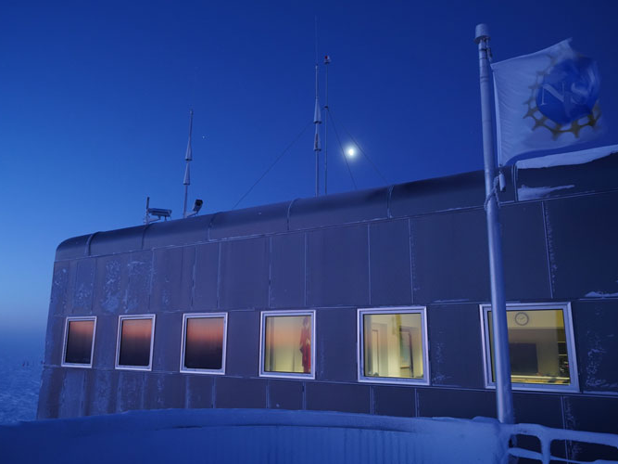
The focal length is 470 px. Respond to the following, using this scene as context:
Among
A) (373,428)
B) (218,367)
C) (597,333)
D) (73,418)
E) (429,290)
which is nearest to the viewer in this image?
(73,418)

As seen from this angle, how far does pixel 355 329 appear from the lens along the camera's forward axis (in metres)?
8.21

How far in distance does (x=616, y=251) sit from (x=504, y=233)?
1467 mm

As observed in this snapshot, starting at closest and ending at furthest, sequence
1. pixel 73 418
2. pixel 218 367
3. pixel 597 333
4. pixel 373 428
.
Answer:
pixel 73 418 → pixel 373 428 → pixel 597 333 → pixel 218 367

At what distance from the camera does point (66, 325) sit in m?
12.2

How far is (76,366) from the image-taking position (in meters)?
11.6

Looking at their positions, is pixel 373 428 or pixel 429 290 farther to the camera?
pixel 429 290

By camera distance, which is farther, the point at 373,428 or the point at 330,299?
the point at 330,299

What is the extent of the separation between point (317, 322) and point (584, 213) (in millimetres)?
4627

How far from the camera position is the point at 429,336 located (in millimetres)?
7545

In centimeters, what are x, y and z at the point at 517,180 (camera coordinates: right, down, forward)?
(324, -80, 735)

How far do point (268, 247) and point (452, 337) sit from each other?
399 cm

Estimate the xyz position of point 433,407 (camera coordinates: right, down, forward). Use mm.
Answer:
(1913, 2708, 7279)

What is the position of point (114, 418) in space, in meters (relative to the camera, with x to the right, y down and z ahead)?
(-1.78, 1.70, 4.30)

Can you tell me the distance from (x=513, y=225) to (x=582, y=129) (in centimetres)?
185

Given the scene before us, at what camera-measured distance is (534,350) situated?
6.85m

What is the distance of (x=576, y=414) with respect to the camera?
20.8 ft

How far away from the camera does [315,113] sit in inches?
540

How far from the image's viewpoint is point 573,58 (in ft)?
19.9

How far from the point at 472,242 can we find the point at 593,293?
1.79 meters

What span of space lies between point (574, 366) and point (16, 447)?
6524 mm

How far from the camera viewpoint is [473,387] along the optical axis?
7.03 metres

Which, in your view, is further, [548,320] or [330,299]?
[330,299]
